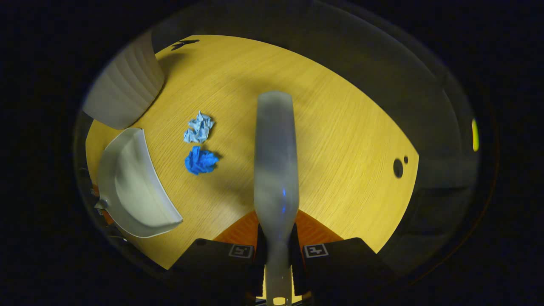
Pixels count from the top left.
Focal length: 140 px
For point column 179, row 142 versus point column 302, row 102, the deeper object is point column 302, row 102.
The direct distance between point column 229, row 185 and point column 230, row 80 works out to 18.9 cm.
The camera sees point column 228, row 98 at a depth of 18.4 cm.
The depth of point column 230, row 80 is 18.8 cm.
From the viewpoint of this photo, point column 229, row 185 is 17.3 cm away.
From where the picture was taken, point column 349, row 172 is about 19.2 cm away.
